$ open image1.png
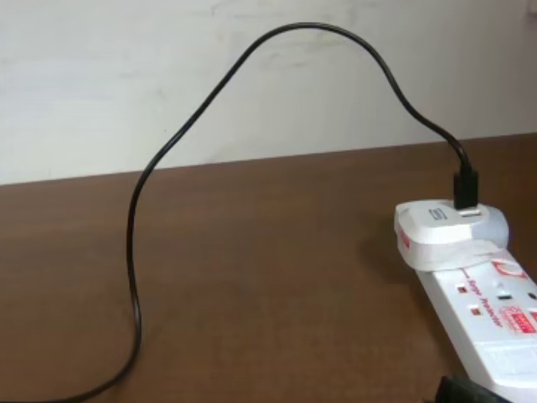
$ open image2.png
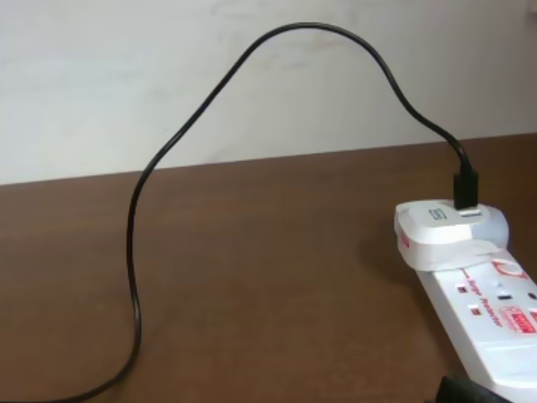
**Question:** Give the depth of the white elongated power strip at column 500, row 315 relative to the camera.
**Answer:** Estimated at 12.5 in.

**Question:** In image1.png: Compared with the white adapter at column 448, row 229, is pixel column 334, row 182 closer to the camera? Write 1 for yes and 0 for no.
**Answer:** 0

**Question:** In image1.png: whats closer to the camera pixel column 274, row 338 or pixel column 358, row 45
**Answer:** Pixel column 274, row 338, by the look of it.

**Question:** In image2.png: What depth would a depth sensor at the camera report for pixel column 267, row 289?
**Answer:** That's 15.5 in.

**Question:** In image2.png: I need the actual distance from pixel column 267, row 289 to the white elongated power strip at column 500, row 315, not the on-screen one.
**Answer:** About 6.4 in, straight-line.

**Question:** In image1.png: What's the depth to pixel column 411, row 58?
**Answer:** About 23.1 in.

